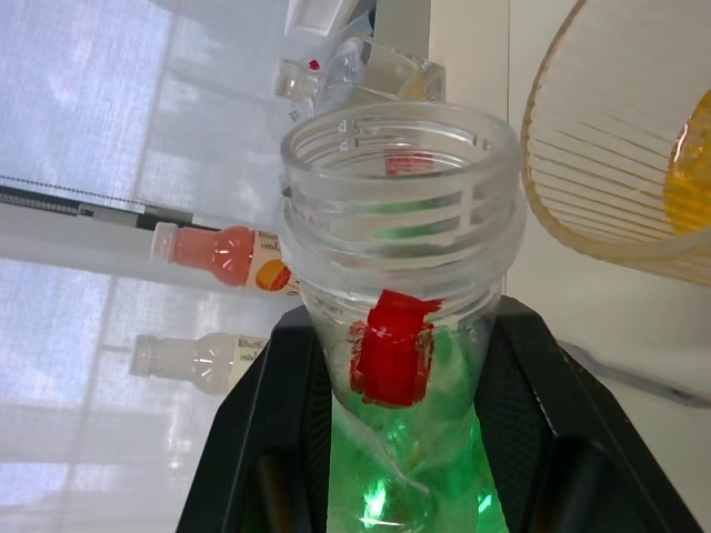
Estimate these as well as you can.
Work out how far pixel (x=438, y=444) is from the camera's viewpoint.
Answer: 3.3 inches
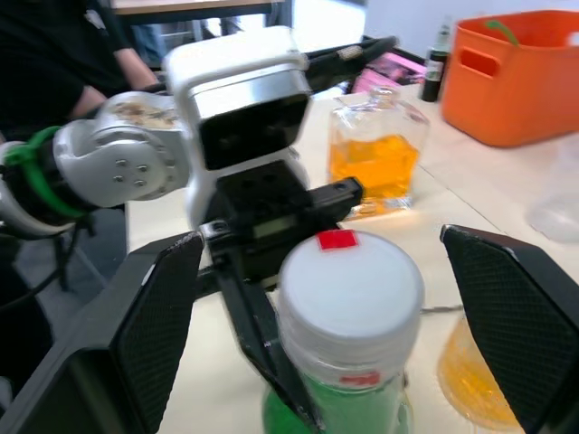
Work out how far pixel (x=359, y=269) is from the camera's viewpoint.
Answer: 3.5 inches
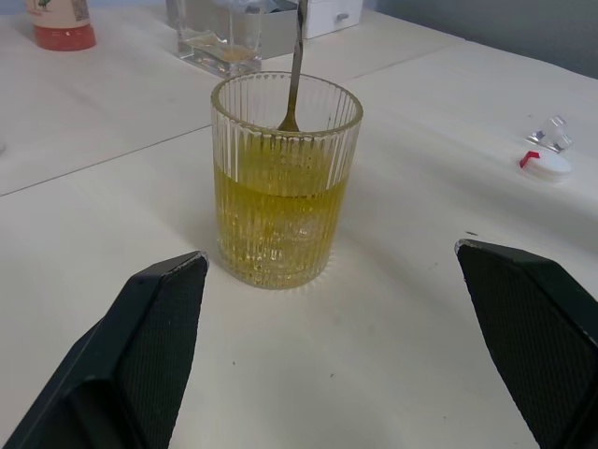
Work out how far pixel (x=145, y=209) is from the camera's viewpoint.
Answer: 9.6 inches
